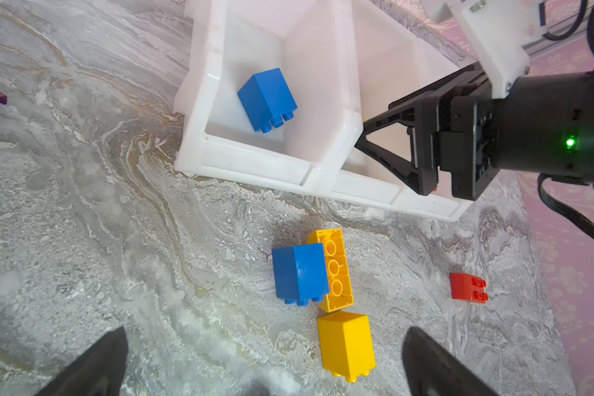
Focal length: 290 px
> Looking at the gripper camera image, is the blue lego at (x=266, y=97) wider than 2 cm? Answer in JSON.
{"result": true}
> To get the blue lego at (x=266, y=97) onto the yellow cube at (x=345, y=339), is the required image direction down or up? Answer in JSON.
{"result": "down"}
